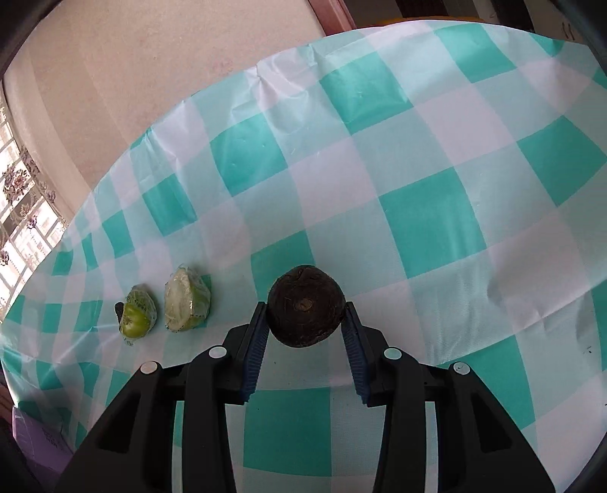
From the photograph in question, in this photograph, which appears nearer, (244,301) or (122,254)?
(244,301)

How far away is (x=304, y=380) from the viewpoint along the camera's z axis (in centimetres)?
12.7

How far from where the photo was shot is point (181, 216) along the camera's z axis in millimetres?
221

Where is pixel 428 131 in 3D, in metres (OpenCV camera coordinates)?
(0.086, -0.084, 0.130)

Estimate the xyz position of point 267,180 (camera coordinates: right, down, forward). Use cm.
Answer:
(-3.2, -6.0, 18.9)

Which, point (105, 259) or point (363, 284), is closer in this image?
point (363, 284)

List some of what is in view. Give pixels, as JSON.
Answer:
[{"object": "purple box", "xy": [45, 435]}]

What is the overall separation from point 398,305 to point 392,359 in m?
0.065

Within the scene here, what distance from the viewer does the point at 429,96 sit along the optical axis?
12.8 cm

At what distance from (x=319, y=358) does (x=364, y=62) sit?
0.704ft

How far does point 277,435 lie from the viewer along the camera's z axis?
0.349ft

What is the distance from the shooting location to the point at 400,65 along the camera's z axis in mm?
125

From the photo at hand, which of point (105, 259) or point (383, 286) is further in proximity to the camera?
point (105, 259)

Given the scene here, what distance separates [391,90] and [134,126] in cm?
86.4

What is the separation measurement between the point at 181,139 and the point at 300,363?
0.219 m

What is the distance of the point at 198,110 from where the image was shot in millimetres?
171

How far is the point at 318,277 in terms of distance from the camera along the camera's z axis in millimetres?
115

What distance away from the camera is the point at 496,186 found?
0.349ft
